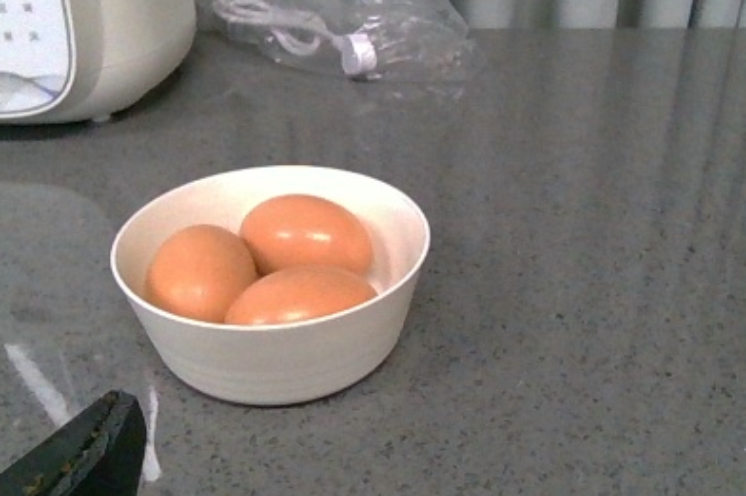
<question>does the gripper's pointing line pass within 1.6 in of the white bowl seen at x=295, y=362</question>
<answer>No.</answer>
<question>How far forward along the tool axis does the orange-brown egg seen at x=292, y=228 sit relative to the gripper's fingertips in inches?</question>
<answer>7.4 in.</answer>
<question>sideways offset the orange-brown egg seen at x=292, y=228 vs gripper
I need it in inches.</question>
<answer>Left by 1.7 in.</answer>
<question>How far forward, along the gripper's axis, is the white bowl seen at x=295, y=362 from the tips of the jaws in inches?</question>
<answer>4.7 in.</answer>
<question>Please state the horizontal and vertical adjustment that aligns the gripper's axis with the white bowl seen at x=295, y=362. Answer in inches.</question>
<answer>Left by 1.4 in, down by 3.5 in.</answer>
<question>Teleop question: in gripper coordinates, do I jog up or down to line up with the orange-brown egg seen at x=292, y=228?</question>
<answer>Down.</answer>
